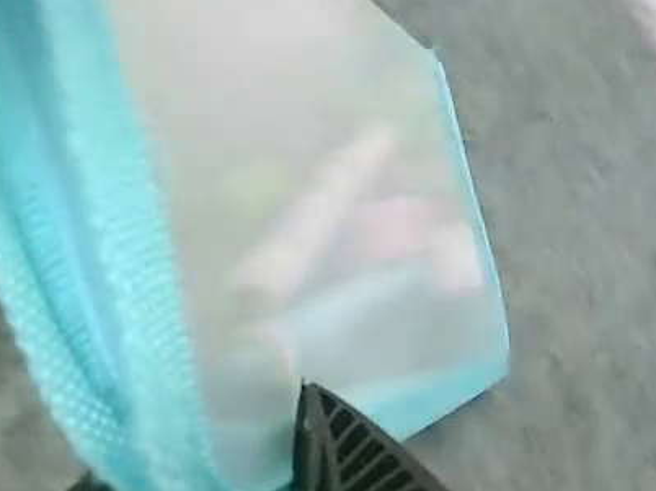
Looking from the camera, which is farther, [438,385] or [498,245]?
[498,245]

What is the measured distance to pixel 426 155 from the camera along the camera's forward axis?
28.4cm

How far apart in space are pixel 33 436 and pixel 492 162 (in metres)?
0.210

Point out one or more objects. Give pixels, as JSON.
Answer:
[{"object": "pouch", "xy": [271, 150]}]

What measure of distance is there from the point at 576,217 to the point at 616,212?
24 millimetres

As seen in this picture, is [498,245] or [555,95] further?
[555,95]

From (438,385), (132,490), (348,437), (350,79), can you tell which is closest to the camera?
(132,490)

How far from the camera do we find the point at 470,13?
351 millimetres

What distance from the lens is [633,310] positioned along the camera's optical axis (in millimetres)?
315

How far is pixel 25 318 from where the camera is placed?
10.1 cm

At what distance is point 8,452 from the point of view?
0.613ft

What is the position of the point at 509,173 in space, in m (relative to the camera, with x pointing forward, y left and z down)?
(0.317, -0.077, -0.030)

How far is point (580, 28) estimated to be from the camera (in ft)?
1.240

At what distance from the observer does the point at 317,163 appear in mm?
242

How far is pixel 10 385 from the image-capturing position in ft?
0.632

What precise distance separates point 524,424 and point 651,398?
0.069m

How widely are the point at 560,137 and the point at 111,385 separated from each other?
0.285 metres

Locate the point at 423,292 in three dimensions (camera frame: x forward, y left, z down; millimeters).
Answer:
(249, -32, 16)
